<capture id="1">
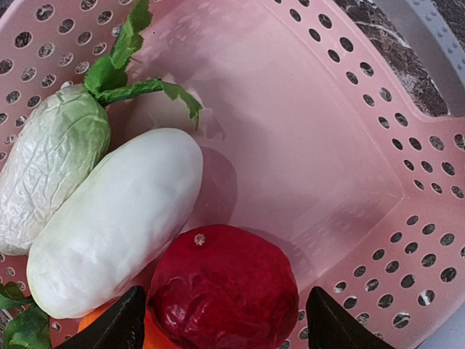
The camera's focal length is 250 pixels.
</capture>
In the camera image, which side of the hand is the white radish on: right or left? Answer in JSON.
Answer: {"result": "left"}
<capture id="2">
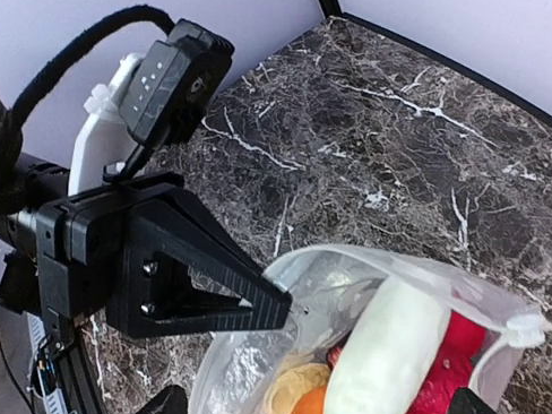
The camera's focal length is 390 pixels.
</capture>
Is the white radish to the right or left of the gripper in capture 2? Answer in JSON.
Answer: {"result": "right"}
